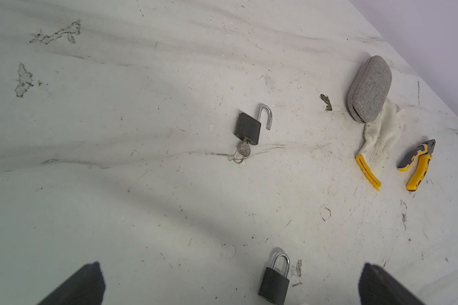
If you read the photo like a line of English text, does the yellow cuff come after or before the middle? After
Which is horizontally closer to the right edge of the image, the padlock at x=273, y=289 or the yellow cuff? The yellow cuff
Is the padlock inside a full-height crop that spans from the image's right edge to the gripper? Yes
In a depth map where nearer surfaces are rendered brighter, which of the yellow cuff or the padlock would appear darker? The yellow cuff
